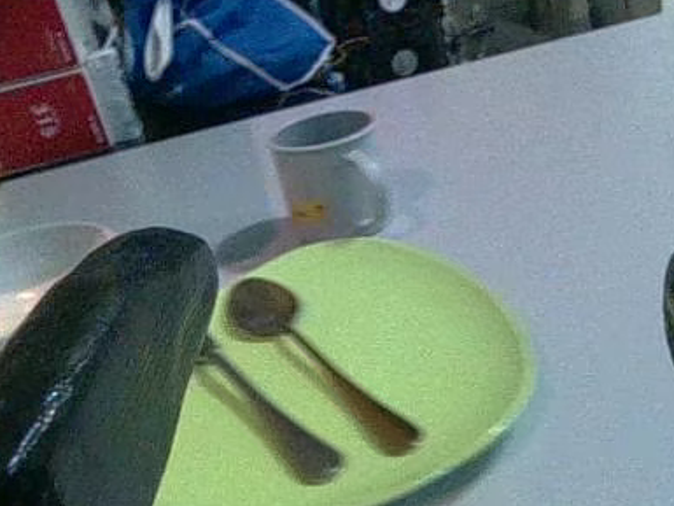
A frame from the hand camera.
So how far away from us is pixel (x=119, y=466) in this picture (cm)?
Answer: Somewhere near 7 centimetres.
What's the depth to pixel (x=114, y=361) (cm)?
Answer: About 7 centimetres.
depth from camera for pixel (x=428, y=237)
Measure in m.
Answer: 0.49 metres, roughly.
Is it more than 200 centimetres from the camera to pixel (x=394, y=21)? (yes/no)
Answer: no
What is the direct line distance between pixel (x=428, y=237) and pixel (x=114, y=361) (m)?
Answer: About 0.42 metres, straight-line.
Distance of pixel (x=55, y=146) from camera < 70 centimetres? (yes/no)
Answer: no
